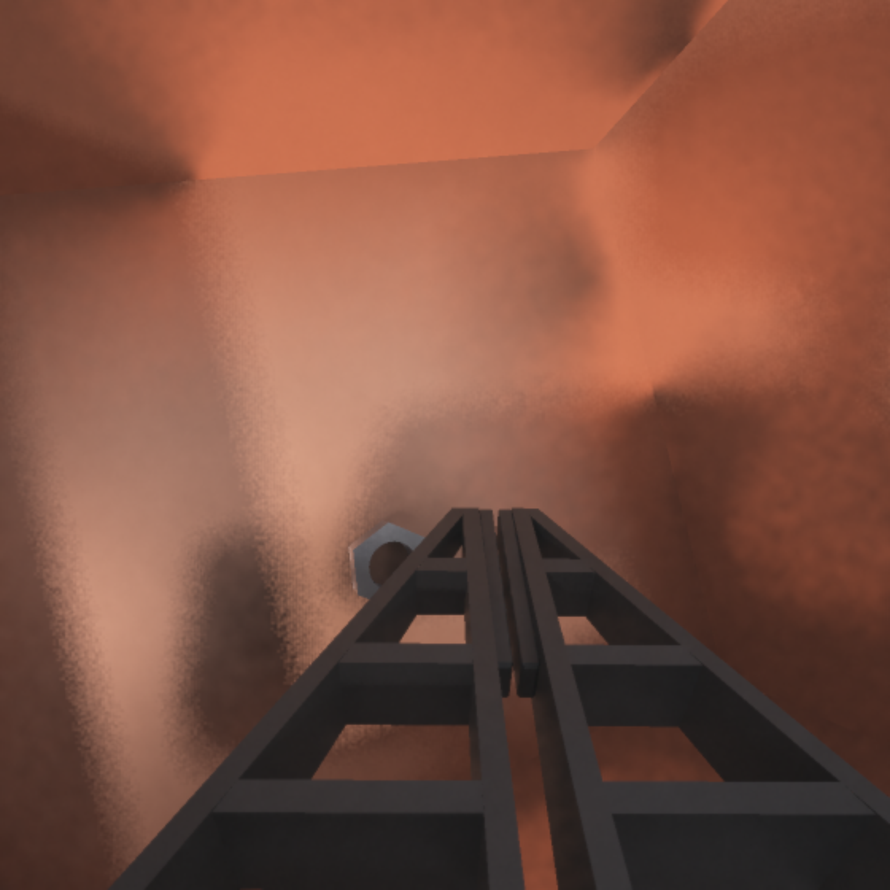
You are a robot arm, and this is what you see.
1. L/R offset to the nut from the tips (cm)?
left by 2.4
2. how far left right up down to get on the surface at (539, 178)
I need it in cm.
right by 1.7 and up by 4.6
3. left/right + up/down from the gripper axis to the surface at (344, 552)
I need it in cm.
left by 3.0 and down by 2.4
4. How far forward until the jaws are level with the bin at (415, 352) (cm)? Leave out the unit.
5.0
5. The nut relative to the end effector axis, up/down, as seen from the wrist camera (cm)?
down by 1.8
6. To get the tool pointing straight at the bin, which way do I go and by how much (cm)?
left by 1.5 and up by 1.2
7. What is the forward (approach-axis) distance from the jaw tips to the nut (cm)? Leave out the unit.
1.5
